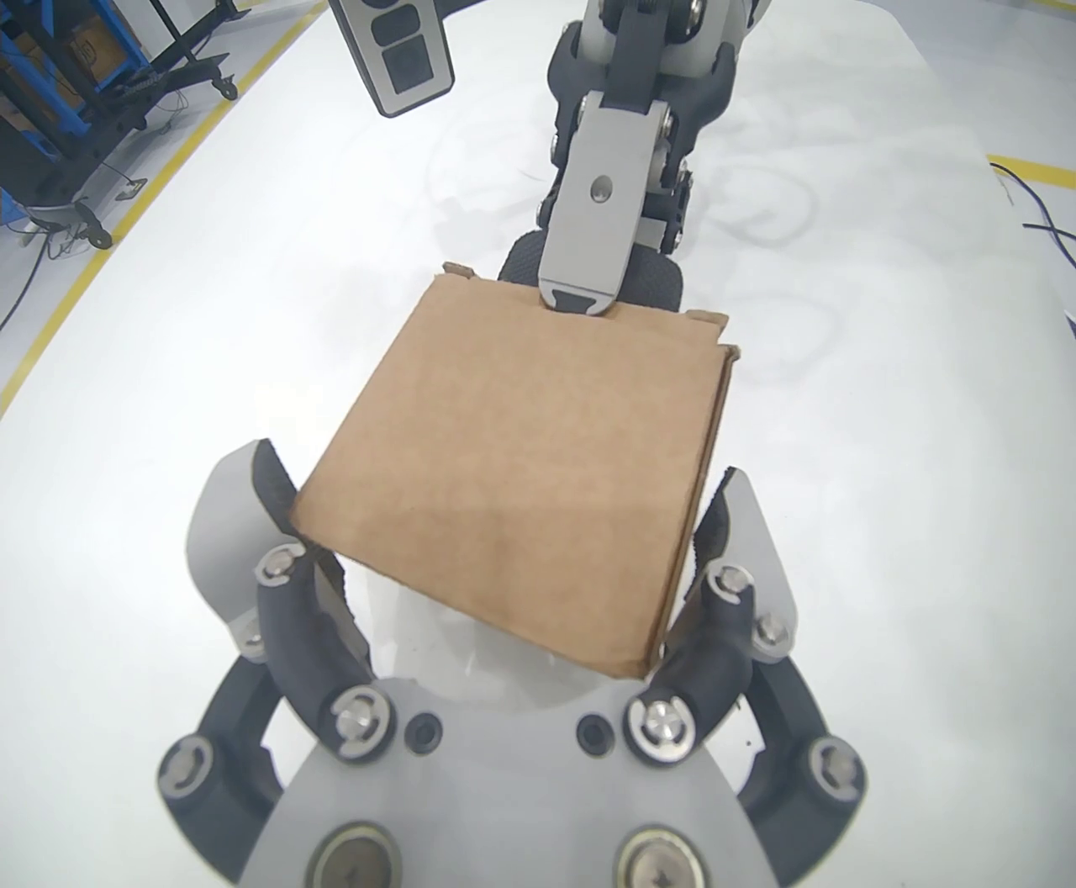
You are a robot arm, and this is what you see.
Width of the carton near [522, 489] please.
About 8.3 cm across.

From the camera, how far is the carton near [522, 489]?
The camera is 8.7 cm from the carton near [522, 489].

